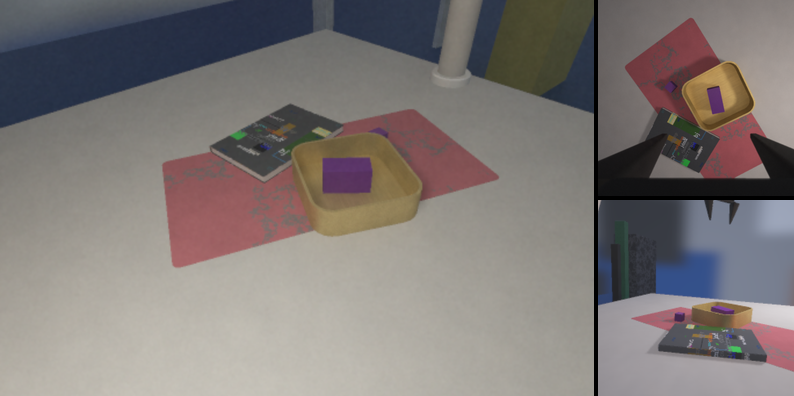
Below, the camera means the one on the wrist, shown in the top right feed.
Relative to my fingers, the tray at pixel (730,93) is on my right.
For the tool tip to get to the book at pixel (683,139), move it 8.0 cm to the left, 16.9 cm down and 31.4 cm forward.
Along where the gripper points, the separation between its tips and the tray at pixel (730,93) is 32.3 cm.
